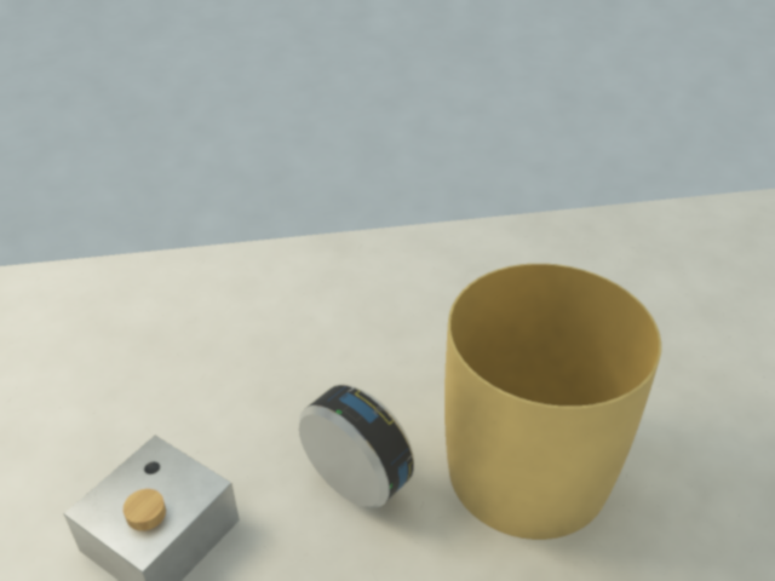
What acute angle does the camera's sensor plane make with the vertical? 41 deg
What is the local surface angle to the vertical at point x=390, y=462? 26 deg
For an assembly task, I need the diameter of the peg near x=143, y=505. 0.026 metres
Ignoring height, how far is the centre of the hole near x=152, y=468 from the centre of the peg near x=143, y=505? 0.036 metres
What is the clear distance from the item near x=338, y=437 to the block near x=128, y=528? 0.060 metres
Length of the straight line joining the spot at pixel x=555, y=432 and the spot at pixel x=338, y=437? 0.147 metres
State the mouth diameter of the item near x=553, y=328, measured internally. 0.129 metres
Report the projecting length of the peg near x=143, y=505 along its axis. 0.009 metres
